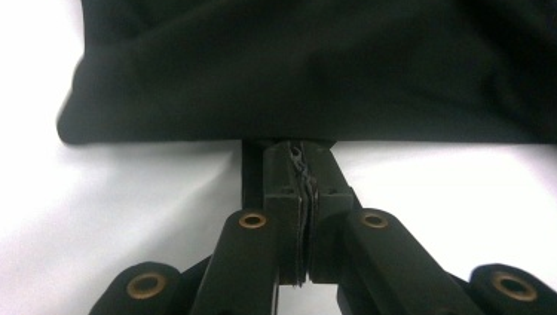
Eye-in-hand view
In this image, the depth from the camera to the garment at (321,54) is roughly 131 millimetres.
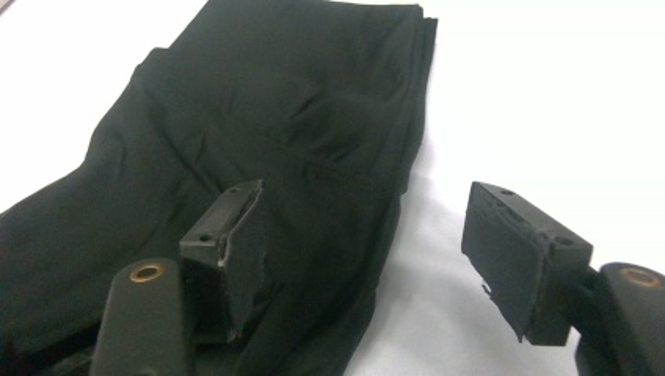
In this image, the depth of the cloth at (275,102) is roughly 191 millimetres.
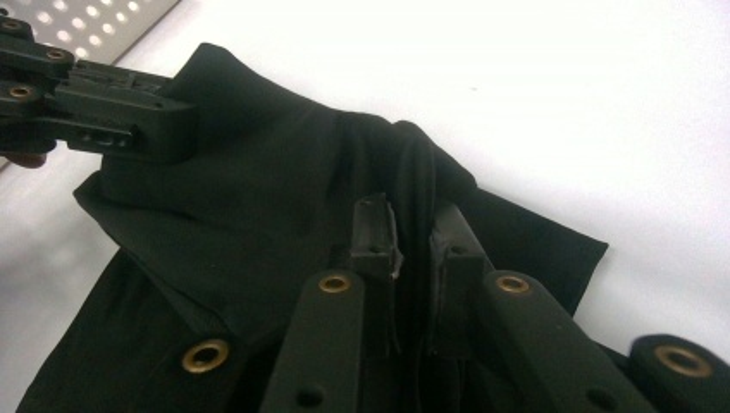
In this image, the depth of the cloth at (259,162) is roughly 157 millimetres.
